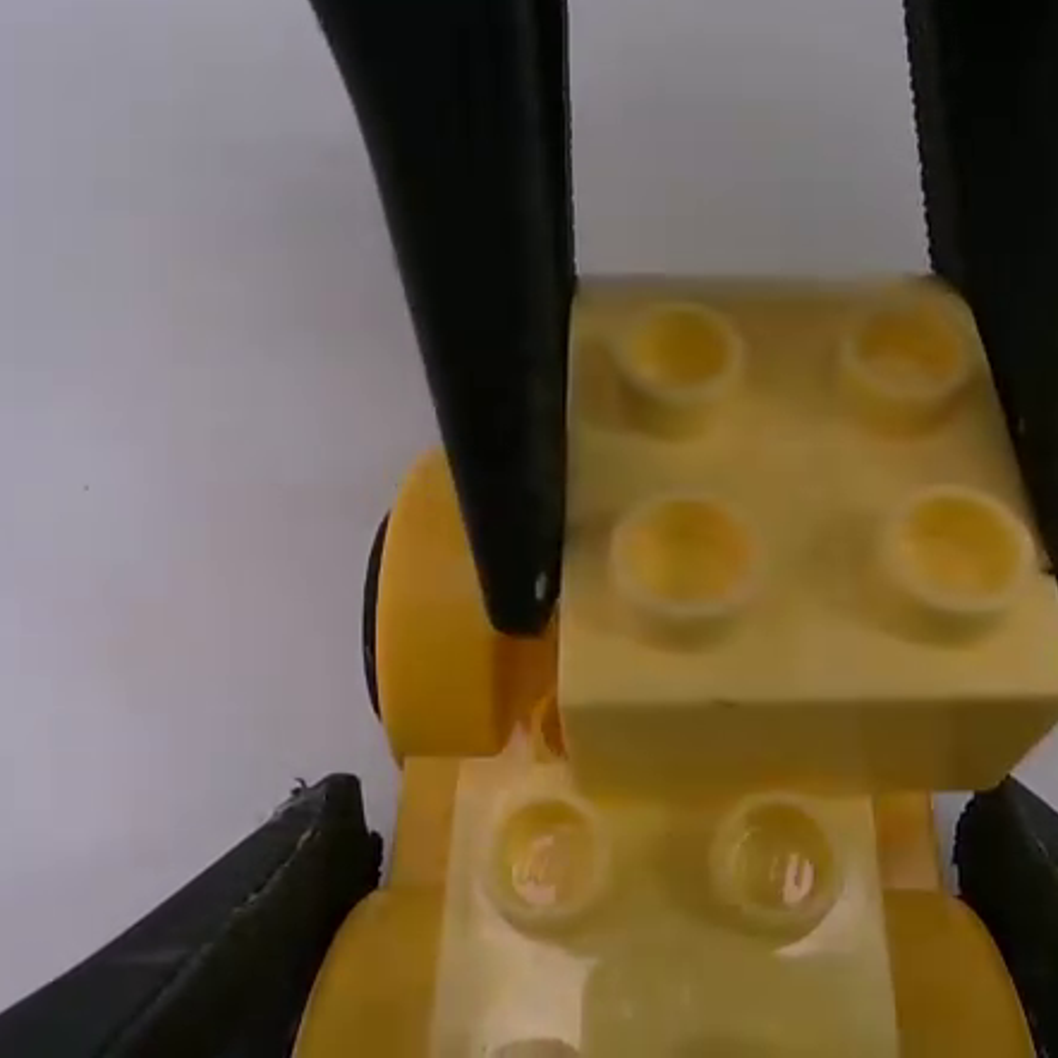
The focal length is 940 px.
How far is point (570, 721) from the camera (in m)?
0.061
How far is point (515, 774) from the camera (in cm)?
7.7
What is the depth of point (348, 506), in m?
0.134
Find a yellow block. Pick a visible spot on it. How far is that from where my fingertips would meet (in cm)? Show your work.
Where the fingertips would meet: at (652, 831), depth ≈ 9.5 cm
Yellow block: at (810, 597), depth ≈ 6.2 cm
Ahead = object depth - fingertip depth = 6.2 - 9.5 = -3.3 cm
Right of the fingertips ≈ 1.0 cm
Down from the fingertips ≈ -2.8 cm
Distance = √(ahead² + right² + down²) = √((-3.3)² + 1.0² + (-2.8)²) = 4.4 cm
